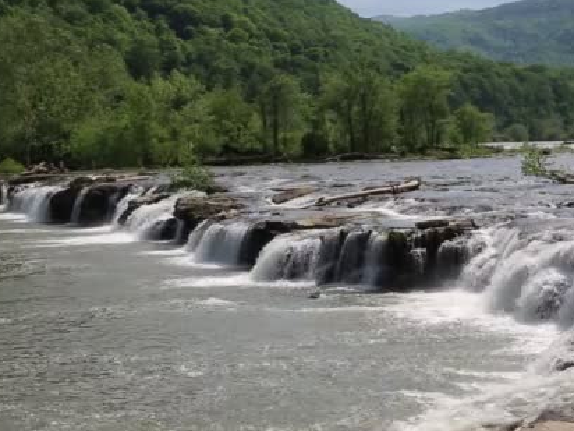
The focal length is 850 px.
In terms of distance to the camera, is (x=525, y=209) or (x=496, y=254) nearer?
(x=496, y=254)

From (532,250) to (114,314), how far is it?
403 inches

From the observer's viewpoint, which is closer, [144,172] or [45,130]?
[144,172]

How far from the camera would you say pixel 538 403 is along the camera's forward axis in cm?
1140

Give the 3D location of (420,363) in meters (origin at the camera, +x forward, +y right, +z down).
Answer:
(15.22, 2.38, 2.65)

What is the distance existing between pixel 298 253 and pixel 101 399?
11900 millimetres

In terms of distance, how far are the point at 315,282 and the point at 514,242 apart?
19.5ft

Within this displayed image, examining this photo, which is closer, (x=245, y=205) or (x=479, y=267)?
(x=479, y=267)

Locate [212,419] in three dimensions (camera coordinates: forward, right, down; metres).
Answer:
(12.99, -1.12, 3.07)

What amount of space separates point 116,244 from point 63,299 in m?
12.4

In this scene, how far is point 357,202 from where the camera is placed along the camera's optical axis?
34.9 m

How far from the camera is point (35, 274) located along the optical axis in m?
27.5

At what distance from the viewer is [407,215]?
3025cm

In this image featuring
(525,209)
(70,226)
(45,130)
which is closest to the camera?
(525,209)

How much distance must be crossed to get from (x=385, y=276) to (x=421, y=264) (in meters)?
1.12

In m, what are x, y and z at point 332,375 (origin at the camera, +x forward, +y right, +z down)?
(14.90, 0.79, 2.79)

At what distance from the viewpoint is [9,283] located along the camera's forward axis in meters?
25.7

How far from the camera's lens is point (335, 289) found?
76.9 ft

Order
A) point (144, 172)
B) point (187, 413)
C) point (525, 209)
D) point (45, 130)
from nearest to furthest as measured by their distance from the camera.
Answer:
point (187, 413), point (525, 209), point (144, 172), point (45, 130)

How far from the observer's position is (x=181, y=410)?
13.4 metres

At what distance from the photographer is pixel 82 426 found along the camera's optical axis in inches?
510

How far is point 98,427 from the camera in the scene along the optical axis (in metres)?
12.8

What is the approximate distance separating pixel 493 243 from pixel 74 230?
2505cm
